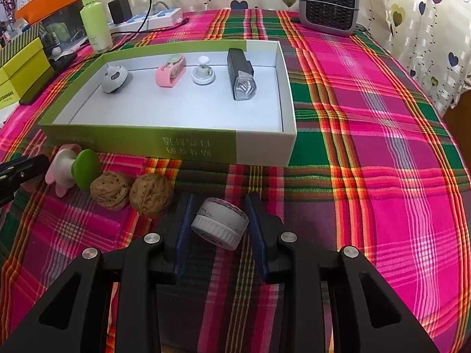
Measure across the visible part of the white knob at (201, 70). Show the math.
True size: about 2.3 cm
Edges: (191, 75), (211, 67)
Apparent size = sqrt((211 - 191)^2 + (75 - 67)^2) = 22 px
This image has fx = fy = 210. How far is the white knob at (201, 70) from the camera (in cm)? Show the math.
Distance = focal length * true size / apparent size = 210 * 2.3 / 22 = 22.0 cm
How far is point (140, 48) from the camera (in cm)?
23.6
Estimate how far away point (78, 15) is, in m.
0.443
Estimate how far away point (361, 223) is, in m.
0.108
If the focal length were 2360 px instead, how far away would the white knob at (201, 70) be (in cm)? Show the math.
Distance = focal length * true size / apparent size = 2360 * 2.3 / 22 = 246.7 cm
